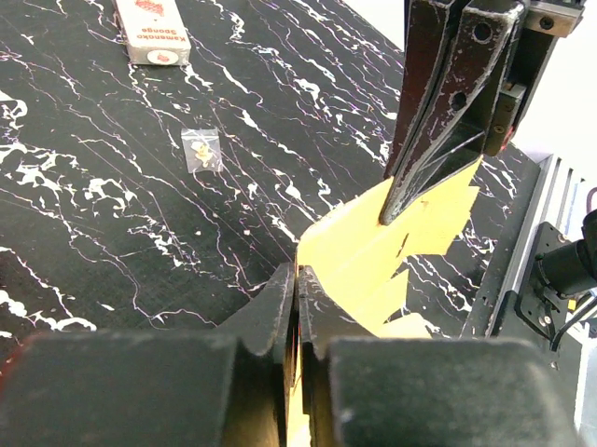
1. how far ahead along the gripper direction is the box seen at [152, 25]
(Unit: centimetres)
37 cm
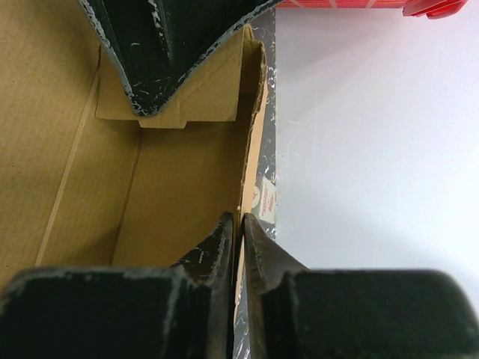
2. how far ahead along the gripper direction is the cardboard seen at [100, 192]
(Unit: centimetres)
3 cm
